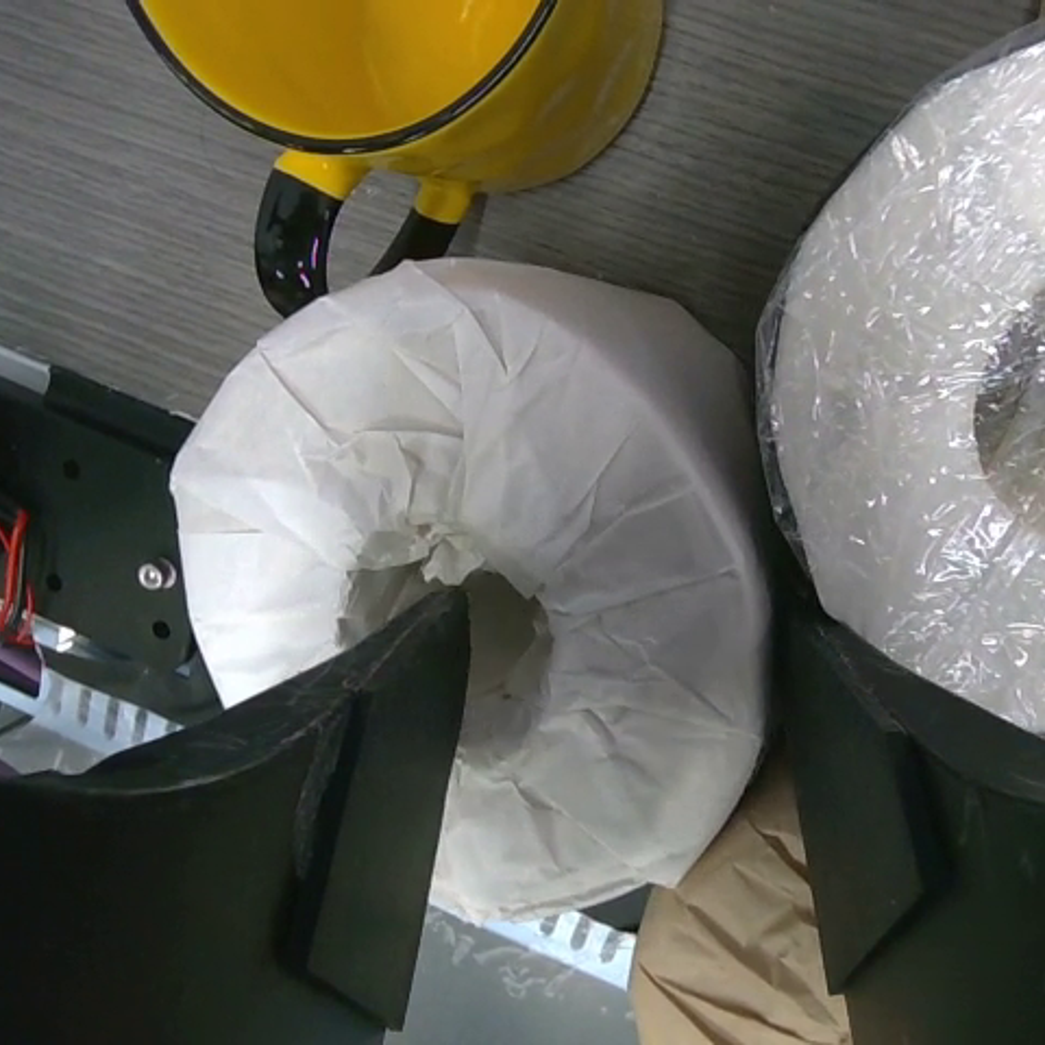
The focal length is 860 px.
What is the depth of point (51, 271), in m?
0.26
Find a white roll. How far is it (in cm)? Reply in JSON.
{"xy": [527, 436], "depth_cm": 12.2}
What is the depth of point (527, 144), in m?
0.17
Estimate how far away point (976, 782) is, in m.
0.07
